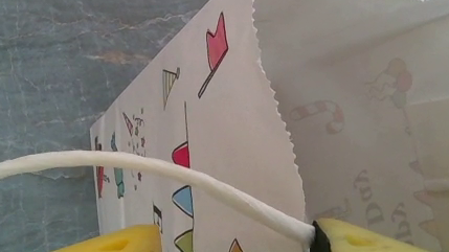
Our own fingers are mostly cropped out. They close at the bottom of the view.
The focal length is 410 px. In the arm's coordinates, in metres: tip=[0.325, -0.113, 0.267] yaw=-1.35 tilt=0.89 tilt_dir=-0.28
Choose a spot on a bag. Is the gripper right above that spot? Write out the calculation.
Bag: at (350, 100)
Going straight down, the gripper lands at: (63, 225)
Gap right in the image ≈ 0.110 m
Gap up in the image ≈ 0.065 m
Image right, in the arm's axes = (cos(yaw), sin(yaw)) = (cos(-1.35), sin(-1.35)) = (0.219, -0.976)
Image up, in the arm's axes = (-sin(yaw), cos(yaw)) = (0.976, 0.219)
Move = gap right × image right + gap up × image up = 0.110 × (0.219, -0.976) + 0.065 × (0.976, 0.219) = (0.088, -0.093) m
Target = tip + move = (0.325, -0.113) + (0.088, -0.093) = (0.413, -0.206) m
Distance to move = √(0.088² + (-0.093)²) = 0.128 m
Lined up (within 0.02 m)? 0.128 ≥ 0.02, so no
